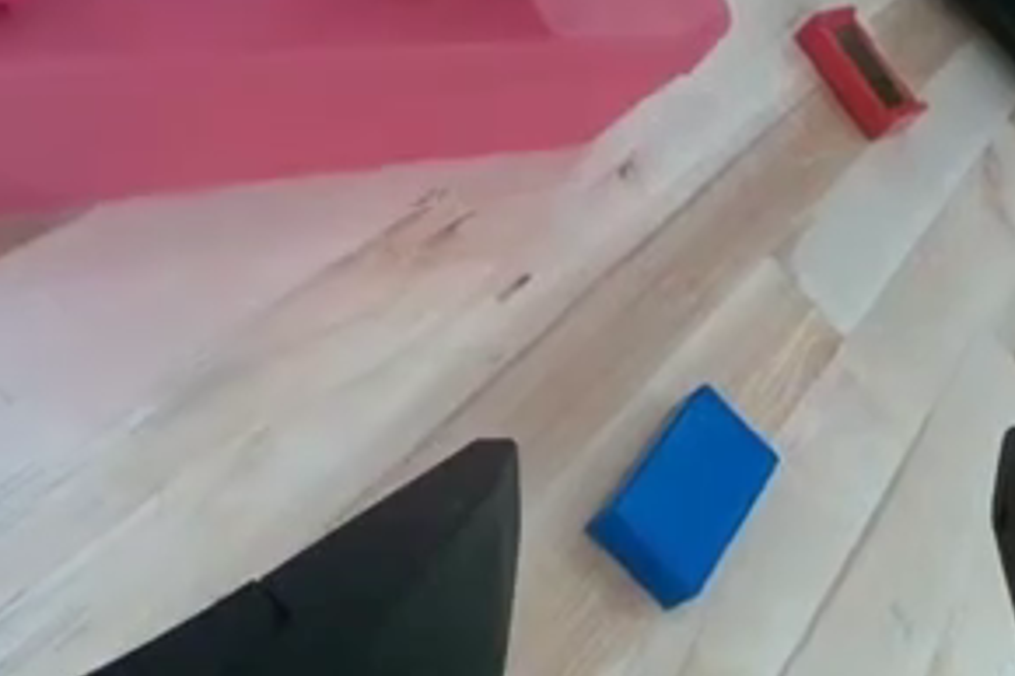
In image terms, the vertical direction the pink tray @ 50,106 must move to reach the blue block @ 666,527 is down.
Carrying the blue block @ 666,527 to the pink tray @ 50,106 means a horizontal move to the left in the frame.
